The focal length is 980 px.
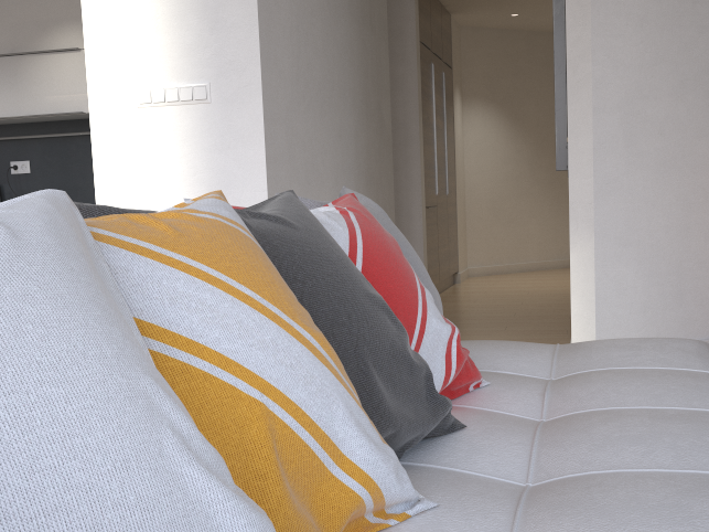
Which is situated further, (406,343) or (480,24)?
(480,24)

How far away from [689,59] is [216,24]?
2.14 m

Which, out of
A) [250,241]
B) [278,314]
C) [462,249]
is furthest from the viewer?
[462,249]

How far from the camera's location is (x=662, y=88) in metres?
4.38

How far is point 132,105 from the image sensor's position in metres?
4.01

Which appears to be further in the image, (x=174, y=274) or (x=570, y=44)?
(x=570, y=44)

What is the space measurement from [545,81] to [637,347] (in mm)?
8456

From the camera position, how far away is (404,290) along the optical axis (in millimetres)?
1760

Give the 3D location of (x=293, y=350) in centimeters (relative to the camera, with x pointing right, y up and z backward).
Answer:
(-7, -9, -105)

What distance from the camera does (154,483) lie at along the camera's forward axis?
684mm

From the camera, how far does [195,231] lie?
1.10 m

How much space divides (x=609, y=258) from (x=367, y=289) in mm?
2998

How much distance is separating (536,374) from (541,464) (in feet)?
2.54

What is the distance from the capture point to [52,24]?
634cm

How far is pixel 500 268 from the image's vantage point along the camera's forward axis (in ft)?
33.4

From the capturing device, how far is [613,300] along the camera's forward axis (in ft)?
14.1

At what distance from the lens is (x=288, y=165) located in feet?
13.7

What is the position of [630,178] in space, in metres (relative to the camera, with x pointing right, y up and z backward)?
(1.21, 0.38, -4.31)

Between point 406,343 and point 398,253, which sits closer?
point 406,343

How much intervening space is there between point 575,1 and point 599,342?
7.32ft

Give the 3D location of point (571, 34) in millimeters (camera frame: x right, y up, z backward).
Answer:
(933, 990, -4249)

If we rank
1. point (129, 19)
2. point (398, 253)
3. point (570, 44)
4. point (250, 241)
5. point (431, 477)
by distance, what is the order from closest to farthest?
1. point (250, 241)
2. point (431, 477)
3. point (398, 253)
4. point (129, 19)
5. point (570, 44)

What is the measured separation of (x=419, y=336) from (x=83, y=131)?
17.8 feet
